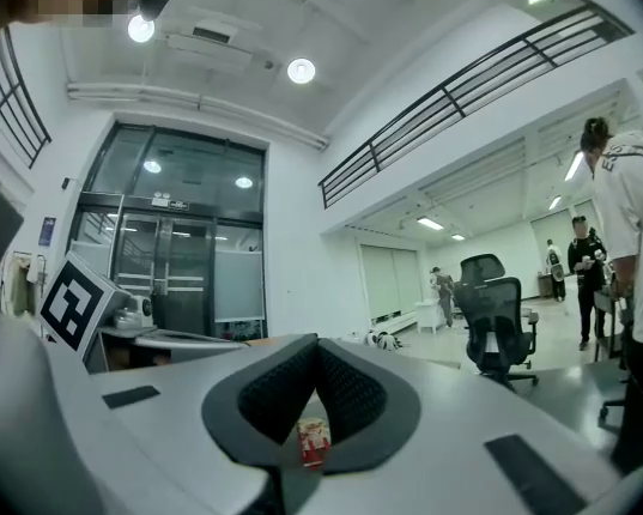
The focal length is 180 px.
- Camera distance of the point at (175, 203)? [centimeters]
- 240.7 centimeters from the camera.
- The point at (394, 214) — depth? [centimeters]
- 360.5 centimeters, roughly.
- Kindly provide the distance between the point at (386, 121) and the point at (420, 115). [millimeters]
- That's roughly 679 millimeters.
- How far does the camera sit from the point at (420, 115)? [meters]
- Looks like 1.986 meters.
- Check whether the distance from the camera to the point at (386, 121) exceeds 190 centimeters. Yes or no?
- Yes
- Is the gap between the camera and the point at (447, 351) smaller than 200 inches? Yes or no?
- Yes
